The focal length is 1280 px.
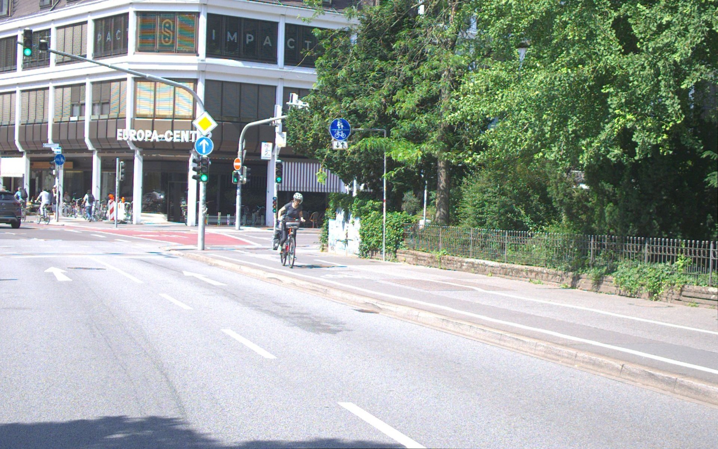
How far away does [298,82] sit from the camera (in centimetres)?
6656

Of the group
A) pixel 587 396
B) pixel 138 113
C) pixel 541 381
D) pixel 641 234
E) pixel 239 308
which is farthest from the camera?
pixel 138 113

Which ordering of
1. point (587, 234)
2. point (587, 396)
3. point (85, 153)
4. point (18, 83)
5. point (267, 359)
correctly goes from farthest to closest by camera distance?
point (18, 83) > point (85, 153) > point (587, 234) > point (267, 359) > point (587, 396)

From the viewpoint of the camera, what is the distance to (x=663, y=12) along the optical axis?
763 inches

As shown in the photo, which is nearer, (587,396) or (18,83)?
(587,396)

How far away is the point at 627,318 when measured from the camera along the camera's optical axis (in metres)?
17.5

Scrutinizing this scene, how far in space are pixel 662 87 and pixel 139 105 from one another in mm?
46730

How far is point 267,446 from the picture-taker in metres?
8.18

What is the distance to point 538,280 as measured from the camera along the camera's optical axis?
2570 cm

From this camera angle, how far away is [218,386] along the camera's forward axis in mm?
10806

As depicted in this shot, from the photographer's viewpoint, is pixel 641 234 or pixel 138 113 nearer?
pixel 641 234

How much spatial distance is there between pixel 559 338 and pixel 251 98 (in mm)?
51374

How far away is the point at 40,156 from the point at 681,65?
6080 cm

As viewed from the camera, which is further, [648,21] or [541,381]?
[648,21]

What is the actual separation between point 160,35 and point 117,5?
3.50m

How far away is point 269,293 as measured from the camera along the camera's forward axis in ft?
74.9

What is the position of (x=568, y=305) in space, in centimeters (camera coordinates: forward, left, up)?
(1982, -327, -131)

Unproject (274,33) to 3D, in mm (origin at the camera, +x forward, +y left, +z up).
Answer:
(65681, 4227, 9518)

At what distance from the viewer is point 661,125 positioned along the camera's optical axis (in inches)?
789

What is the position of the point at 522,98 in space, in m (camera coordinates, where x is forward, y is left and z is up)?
(22.40, -2.89, 2.10)

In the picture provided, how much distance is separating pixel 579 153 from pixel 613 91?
9.30 ft

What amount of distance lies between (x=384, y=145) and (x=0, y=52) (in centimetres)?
5368

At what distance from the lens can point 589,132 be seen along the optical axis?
22.1m
